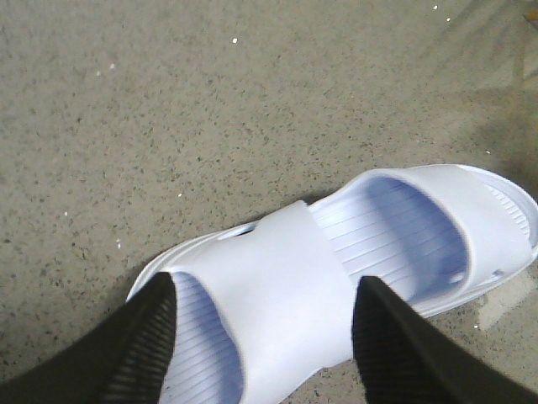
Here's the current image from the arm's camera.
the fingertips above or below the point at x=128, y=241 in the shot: below
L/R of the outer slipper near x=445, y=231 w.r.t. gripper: right
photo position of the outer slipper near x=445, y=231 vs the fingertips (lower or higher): higher
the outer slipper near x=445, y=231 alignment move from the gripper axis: 12 cm right / 5 cm down
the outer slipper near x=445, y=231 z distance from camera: 27 cm
